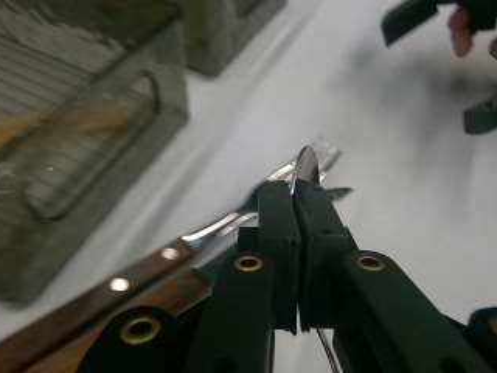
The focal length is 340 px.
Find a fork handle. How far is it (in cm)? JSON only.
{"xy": [39, 339], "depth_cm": 14.1}
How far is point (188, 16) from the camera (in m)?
0.223
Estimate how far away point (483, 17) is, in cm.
21.8
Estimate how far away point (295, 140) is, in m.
0.233
